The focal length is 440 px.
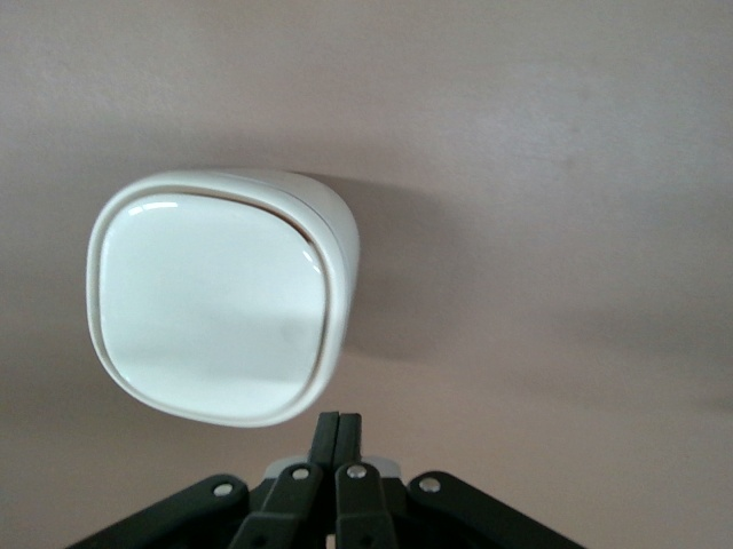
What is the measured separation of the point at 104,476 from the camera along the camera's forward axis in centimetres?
42.9

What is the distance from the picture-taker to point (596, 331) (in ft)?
1.149

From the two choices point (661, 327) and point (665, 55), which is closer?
point (665, 55)

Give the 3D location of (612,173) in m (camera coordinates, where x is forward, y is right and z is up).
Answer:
(0.316, 0.173, 0.074)

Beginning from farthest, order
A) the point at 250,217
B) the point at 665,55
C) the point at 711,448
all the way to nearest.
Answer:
the point at 711,448
the point at 665,55
the point at 250,217

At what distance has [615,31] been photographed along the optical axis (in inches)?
11.44

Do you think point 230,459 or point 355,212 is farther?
point 230,459

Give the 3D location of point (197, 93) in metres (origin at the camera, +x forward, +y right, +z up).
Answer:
(0.321, -0.128, 0.134)

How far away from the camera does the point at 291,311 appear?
0.216 metres

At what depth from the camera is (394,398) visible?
0.381m

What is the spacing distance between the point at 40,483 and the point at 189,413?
0.333m

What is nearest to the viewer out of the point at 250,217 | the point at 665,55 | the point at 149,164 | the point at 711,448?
the point at 250,217

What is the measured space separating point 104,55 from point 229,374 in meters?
0.260

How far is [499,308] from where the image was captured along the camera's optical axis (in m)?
0.351

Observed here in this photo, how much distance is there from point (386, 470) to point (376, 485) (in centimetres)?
8.4

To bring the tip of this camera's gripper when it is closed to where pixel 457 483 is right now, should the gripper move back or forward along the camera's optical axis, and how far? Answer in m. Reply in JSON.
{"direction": "back", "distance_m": 0.053}

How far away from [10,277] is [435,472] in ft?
1.391

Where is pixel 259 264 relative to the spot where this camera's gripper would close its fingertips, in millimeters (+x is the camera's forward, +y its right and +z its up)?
(56, -44, 58)

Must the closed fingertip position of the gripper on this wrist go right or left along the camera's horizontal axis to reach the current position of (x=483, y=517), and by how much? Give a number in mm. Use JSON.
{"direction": "right", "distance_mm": 33}

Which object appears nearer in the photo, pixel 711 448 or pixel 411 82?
pixel 411 82

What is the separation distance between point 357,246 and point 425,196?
0.208ft

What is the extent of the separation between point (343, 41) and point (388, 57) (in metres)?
0.034

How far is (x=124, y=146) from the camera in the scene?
336 mm

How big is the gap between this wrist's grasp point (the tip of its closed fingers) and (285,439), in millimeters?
274

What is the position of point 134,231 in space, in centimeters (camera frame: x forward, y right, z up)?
(21.3, -11.5, 2.1)

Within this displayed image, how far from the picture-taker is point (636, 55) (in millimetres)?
294

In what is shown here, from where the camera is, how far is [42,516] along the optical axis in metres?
0.449
